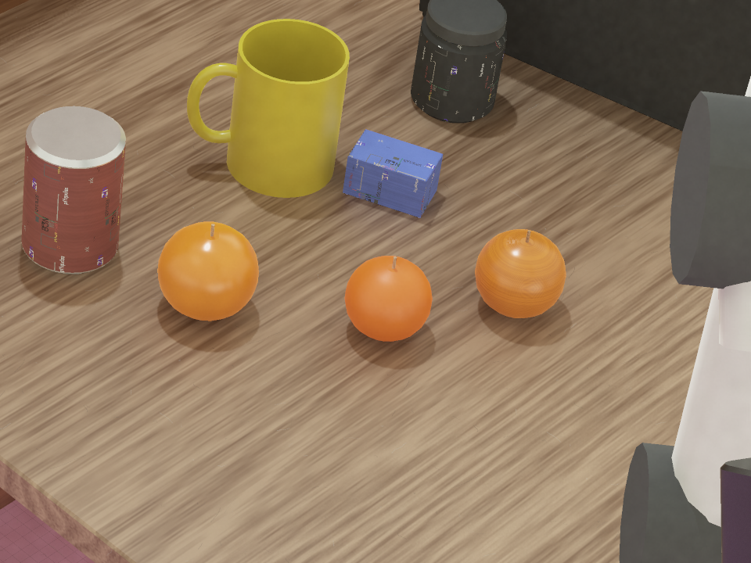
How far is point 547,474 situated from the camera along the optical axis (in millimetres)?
1819

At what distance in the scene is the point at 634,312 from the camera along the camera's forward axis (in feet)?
6.46

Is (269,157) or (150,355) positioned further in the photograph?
(269,157)

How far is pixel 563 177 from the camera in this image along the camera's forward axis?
2.09m

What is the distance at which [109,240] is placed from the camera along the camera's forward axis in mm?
1916

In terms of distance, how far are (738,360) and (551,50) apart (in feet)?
2.61

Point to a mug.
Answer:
[279, 113]

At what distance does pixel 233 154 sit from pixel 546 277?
288mm

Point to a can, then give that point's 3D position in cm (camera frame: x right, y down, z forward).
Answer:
(73,189), at (-22.3, -6.8, 186.4)

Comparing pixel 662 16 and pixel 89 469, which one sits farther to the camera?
pixel 662 16

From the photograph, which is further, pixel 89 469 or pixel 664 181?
pixel 664 181

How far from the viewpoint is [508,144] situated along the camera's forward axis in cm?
211.6

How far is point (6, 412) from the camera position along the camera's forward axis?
70.87 inches

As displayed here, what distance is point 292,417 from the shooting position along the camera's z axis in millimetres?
1831

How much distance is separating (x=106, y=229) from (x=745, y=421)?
632mm

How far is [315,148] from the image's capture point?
2002mm

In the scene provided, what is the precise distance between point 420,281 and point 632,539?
40.4 centimetres

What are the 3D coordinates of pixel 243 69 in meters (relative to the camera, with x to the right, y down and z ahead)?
(-0.103, -0.165, 1.971)

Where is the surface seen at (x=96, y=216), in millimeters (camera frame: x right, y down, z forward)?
(-208, -49, 1888)
